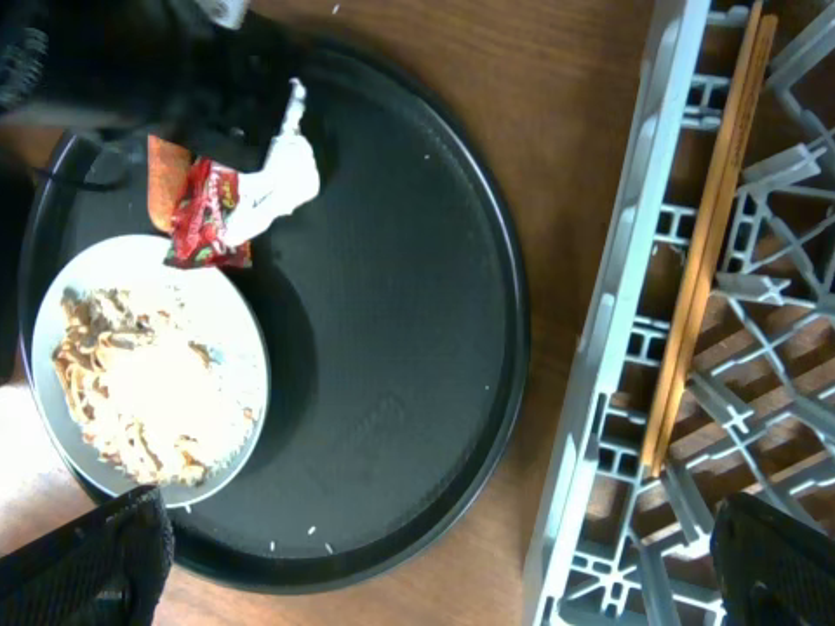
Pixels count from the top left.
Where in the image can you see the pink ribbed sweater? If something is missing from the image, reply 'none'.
none
